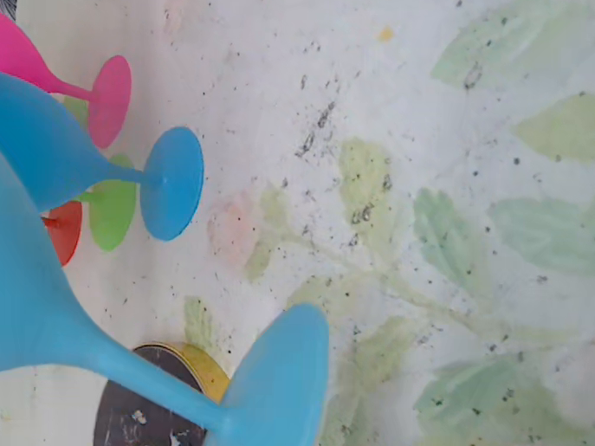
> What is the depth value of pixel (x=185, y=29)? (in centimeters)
41.5
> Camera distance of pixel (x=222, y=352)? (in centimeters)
34.1
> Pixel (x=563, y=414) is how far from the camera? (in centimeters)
22.3
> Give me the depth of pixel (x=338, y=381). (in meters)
0.285
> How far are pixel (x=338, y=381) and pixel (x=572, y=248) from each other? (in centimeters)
10.9
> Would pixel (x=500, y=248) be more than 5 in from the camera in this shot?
yes
